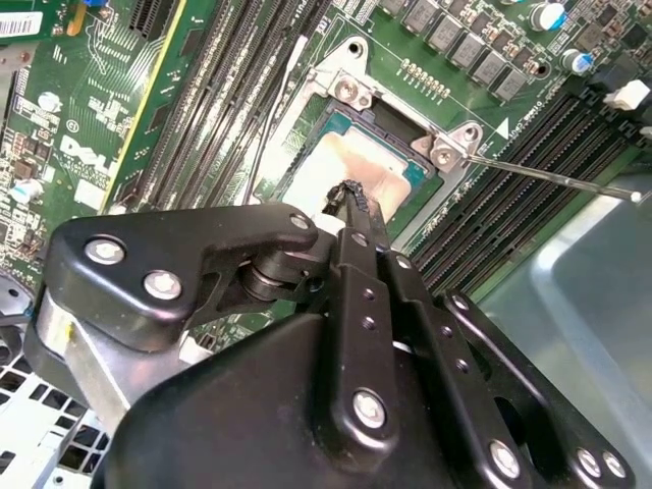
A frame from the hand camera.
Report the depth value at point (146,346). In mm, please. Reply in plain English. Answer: 70 millimetres, roughly.
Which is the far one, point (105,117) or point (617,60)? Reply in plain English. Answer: Point (105,117) lies farther out.
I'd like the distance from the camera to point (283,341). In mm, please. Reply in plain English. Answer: 79 millimetres from the camera.
